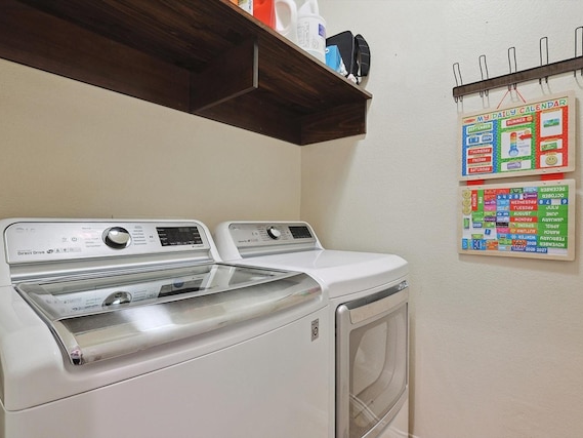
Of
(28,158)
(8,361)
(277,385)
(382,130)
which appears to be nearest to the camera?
(8,361)

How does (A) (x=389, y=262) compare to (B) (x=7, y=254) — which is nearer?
(B) (x=7, y=254)

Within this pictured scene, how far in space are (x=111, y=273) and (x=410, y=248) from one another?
111 centimetres

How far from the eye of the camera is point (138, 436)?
45cm

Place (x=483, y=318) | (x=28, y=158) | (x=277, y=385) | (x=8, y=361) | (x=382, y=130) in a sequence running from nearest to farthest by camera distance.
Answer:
1. (x=8, y=361)
2. (x=277, y=385)
3. (x=28, y=158)
4. (x=483, y=318)
5. (x=382, y=130)

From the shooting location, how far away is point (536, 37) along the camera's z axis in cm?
105

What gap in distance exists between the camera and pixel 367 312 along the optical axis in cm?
91

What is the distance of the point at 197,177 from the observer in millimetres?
1318

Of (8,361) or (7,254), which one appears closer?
(8,361)

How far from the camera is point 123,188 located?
111cm

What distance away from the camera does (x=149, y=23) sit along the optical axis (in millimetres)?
972

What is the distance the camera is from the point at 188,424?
0.50 metres

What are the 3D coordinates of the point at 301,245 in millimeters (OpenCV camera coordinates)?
(50, 124, 1449)

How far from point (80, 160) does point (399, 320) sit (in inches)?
48.2

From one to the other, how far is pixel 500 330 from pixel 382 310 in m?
0.51

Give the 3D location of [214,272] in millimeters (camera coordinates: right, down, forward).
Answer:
(-224, 156, 923)

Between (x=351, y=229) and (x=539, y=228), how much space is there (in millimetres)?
742

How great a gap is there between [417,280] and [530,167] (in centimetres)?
59

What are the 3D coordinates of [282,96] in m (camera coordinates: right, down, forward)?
(-0.04, -0.59, 1.51)

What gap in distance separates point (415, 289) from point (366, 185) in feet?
1.72

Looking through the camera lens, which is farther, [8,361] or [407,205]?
[407,205]

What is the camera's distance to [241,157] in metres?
1.49

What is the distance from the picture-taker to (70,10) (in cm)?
92
